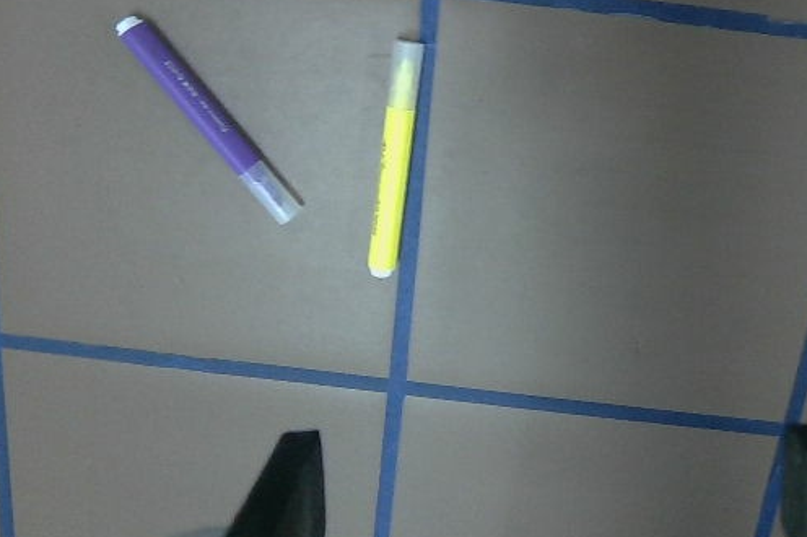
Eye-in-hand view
What's the left-right separation from the fingertips to the purple pen at (153, 52)? Tell me briefly.
From here, 189 millimetres left.
Tell me the up/down offset of the purple pen at (153, 52) relative to the end effector's line of sight in the wrist image. Tell me briefly.
Roughly 93 millimetres up.
How far forward along the gripper's axis does the purple pen at (153, 52) sit relative to the gripper's fingertips? Tell me briefly.
Around 244 millimetres forward.
